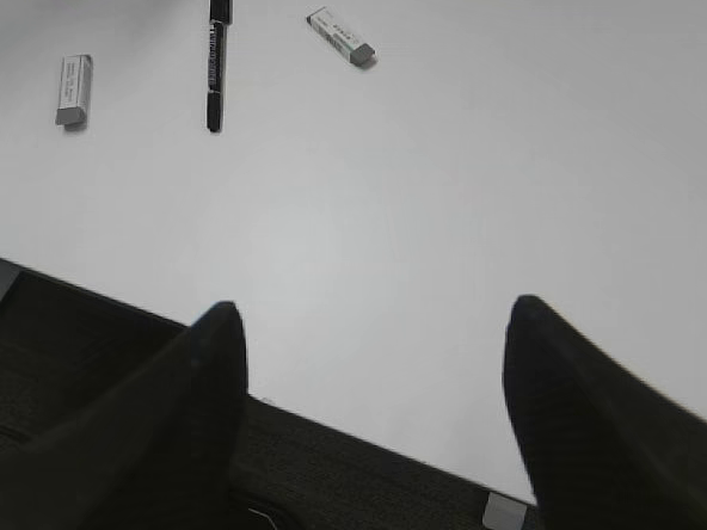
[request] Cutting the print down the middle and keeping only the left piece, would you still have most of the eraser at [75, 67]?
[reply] yes
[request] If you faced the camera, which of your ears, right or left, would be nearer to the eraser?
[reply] right
